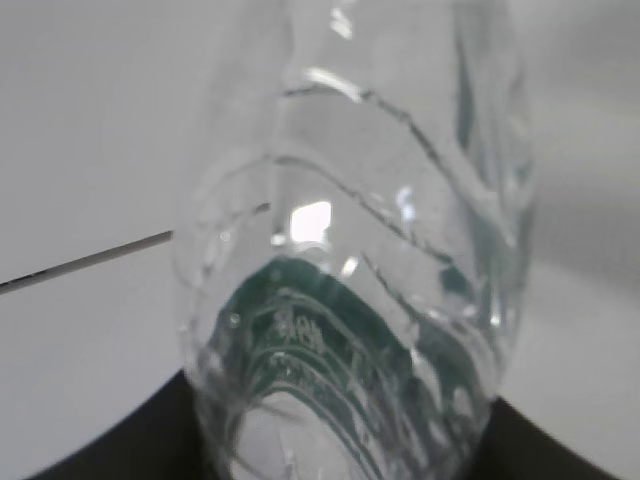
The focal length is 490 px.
dist pixel x=594, y=42 to pixel x=102, y=256? Measure in centimeters. No need to be exact. Answer in a sentence. -> I get 33cm.
quick q: pixel x=594, y=42 under 50cm from the cam? Reply YES or NO. -> YES.
Give an estimate of the distance between pixel x=130, y=267 and pixel x=529, y=267. Measure in centimeters. No need to be exact. Tell me briefly. -> Best guess: 27cm.
I'd like the distance from the camera to pixel x=173, y=295. Measure in centimeters. No need to be exact. Answer in a sentence. -> The depth is 38cm.
